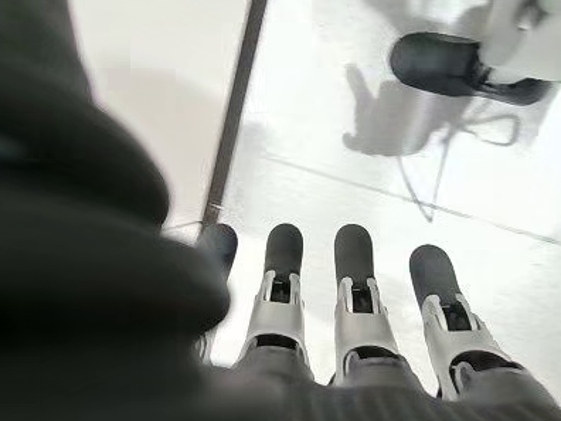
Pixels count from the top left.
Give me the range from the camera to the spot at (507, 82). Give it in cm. About 49.5 centimeters.
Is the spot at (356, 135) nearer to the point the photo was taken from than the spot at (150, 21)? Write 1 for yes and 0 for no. 0
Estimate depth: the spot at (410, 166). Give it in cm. About 55.1 centimeters.
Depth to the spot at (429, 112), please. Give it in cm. About 53.6 centimeters.
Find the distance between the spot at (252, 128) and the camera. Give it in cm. About 60.9 centimeters.
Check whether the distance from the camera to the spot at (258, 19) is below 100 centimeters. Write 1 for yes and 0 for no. 1
